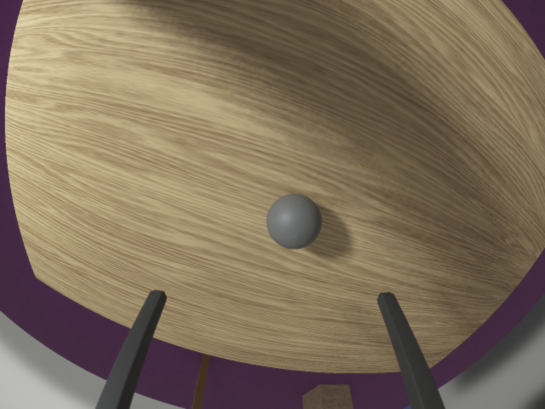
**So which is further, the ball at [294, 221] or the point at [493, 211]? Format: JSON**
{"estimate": "point at [493, 211]"}

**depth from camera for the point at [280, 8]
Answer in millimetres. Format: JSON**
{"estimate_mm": 122}

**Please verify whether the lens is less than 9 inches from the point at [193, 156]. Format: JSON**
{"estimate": true}

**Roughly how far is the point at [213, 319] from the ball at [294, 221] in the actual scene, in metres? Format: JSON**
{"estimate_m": 0.184}

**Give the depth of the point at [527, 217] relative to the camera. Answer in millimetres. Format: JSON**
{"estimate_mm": 196}

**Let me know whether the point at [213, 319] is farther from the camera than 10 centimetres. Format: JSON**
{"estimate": true}

